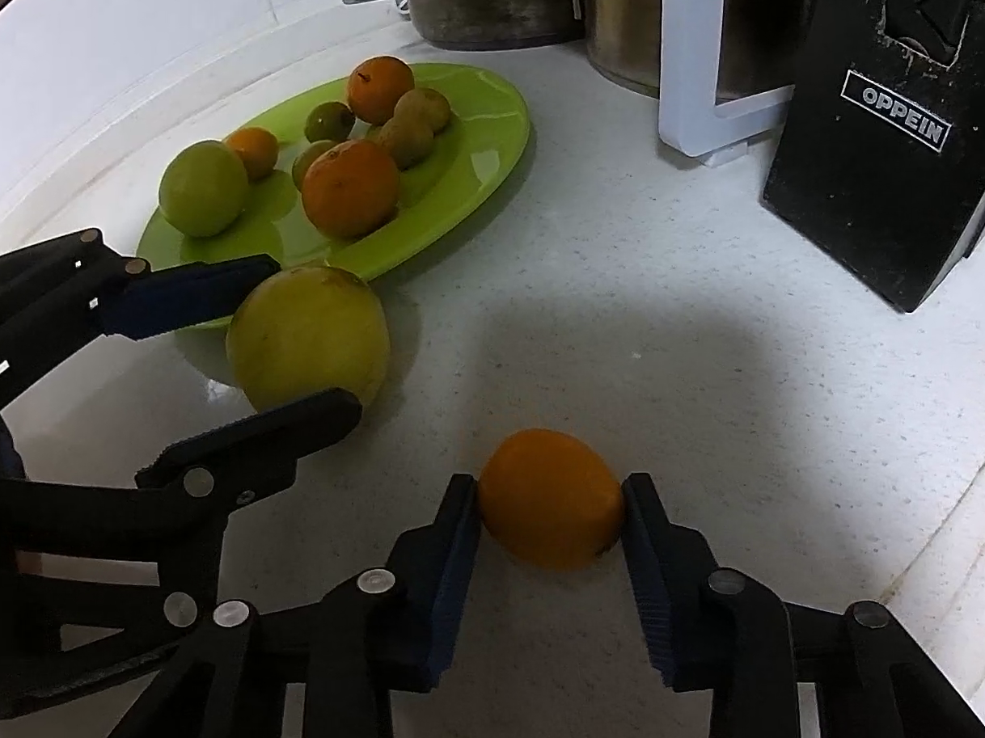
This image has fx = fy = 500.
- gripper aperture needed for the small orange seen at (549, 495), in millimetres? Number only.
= 35
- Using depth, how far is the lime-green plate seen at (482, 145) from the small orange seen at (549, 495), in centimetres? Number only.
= 16.8
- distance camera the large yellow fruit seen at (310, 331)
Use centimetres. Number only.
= 11.9
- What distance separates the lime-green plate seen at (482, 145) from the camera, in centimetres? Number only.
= 21.2
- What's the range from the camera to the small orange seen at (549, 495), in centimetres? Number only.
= 10.5
